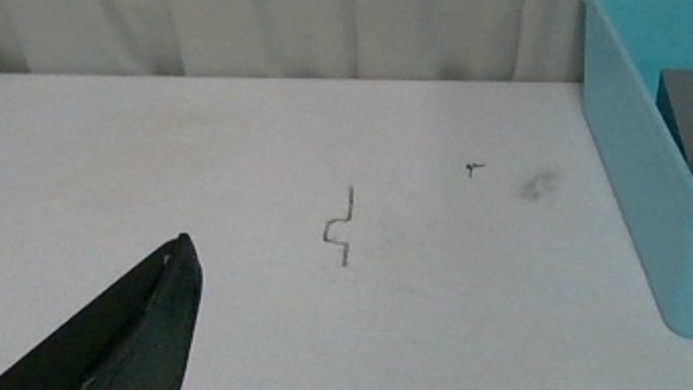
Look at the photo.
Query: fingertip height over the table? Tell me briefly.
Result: The fingertips are 10.1 inches off the table.
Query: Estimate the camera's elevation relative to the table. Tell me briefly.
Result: The lens's height over the table is 12.9 inches.
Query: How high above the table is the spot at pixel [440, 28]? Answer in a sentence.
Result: Measured up from the table, the spot at pixel [440, 28] is at 1.8 inches.
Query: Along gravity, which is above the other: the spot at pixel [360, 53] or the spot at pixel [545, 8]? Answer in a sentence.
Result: Of the spot at pixel [360, 53] and the spot at pixel [545, 8], the spot at pixel [545, 8] is higher.
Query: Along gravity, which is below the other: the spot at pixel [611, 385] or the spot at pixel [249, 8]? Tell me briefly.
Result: The one that's lower is the spot at pixel [611, 385].
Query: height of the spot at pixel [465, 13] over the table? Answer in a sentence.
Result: Measured up from the table, the spot at pixel [465, 13] is at 2.4 inches.
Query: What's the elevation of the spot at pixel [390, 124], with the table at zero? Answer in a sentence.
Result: Relative to the table, the height of the spot at pixel [390, 124] is 0.0 inches.
